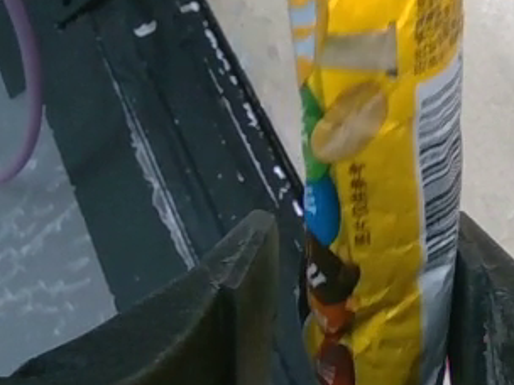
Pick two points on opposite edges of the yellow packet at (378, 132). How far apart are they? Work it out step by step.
Physical size ≈ 2.0 cm
Edges: (303, 141), (458, 124)
Size in the image = sqrt((458 - 303)^2 + (141 - 124)^2) = 156 px
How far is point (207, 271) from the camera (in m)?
0.107
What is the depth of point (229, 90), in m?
0.378
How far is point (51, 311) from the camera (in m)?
0.383
